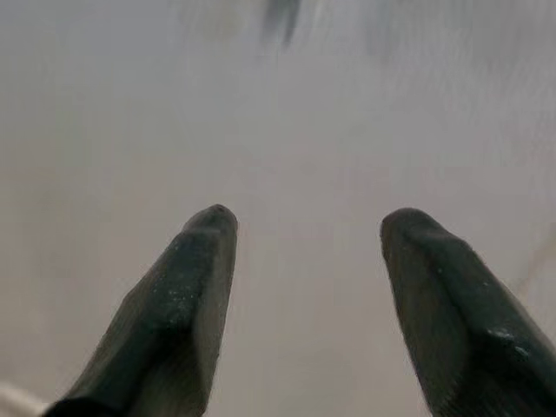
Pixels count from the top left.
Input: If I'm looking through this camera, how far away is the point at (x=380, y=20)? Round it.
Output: Roughly 16 cm.
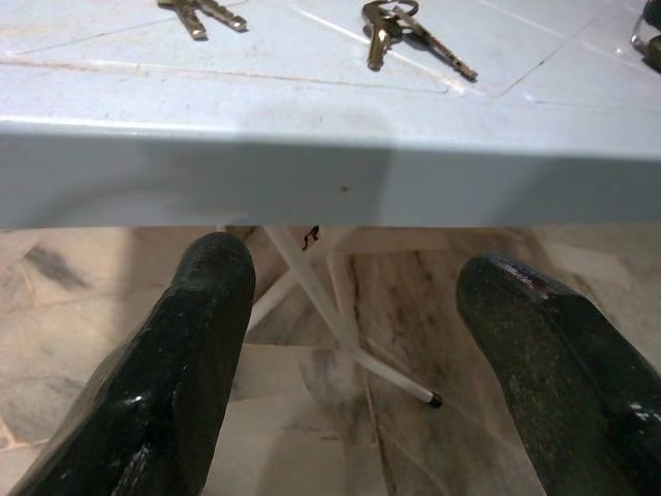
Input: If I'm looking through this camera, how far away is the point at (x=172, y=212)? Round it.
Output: Roughly 14 cm.
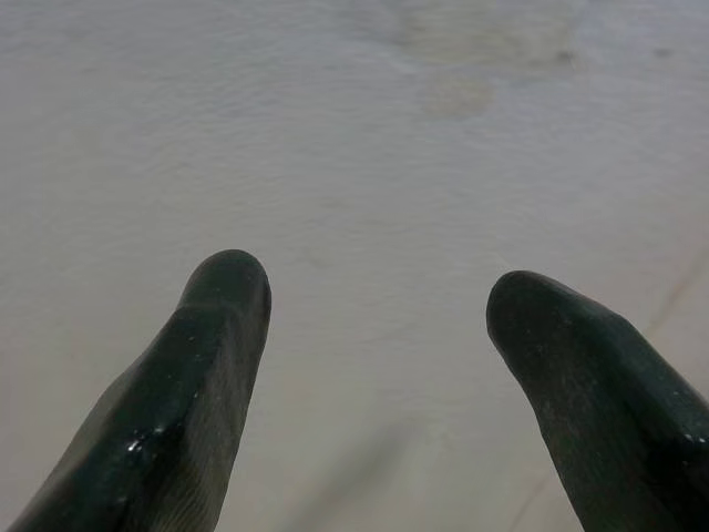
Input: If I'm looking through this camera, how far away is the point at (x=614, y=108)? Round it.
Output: Roughly 21 cm.
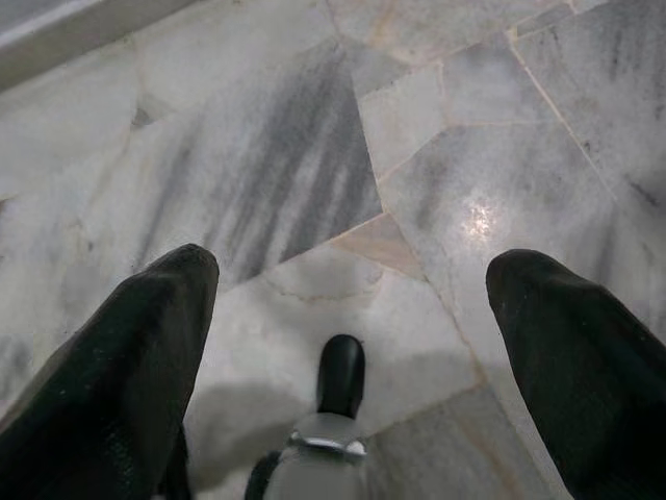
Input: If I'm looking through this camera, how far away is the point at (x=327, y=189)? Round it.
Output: Roughly 68 cm.
